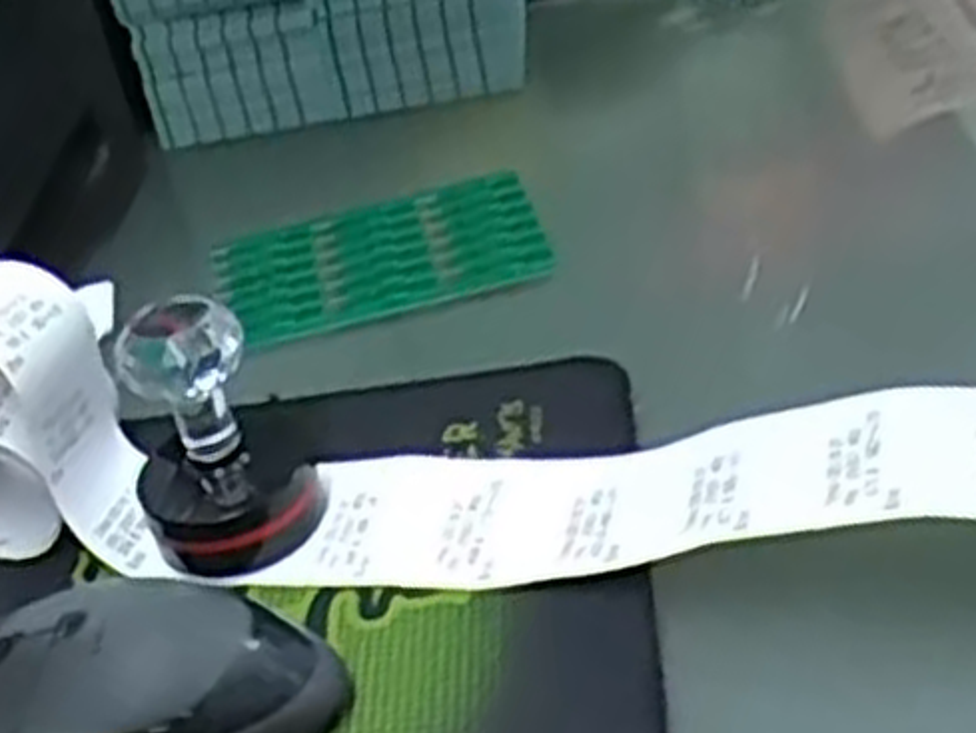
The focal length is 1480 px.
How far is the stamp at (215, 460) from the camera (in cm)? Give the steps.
Edge pixels: (141, 309), (269, 566)
Real span ≈ 8.4 cm
Apparent span = √((269 - 141)² + (566 - 309)²) = 287 px
Depth = focal length · real span / apparent span = 1480 · 8.4 / 287 = 43.3 cm
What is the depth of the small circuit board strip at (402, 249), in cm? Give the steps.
Edge pixels: (220, 300), (538, 218)
Real span ≈ 12.7 cm
Apparent span = √((538 - 220)² + (300 - 218)²) = 328 px
Depth = focal length · real span / apparent span = 1480 · 12.7 / 328 = 57.3 cm
